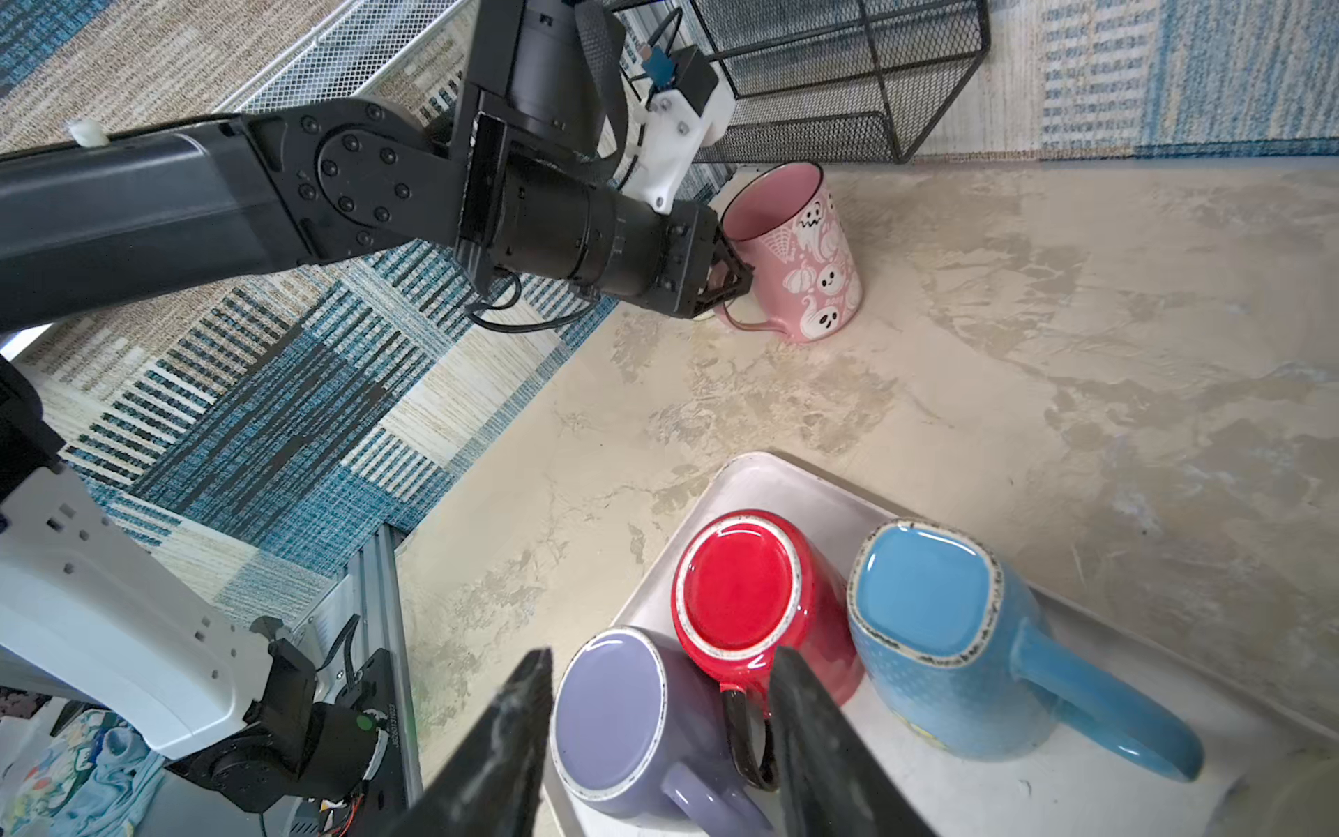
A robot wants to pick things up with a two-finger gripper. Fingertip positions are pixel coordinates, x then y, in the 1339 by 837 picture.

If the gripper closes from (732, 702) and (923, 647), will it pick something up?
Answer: No

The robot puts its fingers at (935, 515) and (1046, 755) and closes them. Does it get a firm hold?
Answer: Yes

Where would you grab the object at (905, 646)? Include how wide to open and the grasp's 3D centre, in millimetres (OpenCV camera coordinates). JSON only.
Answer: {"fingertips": [[968, 767], [969, 529]], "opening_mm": 84, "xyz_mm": [121, 82, 185]}

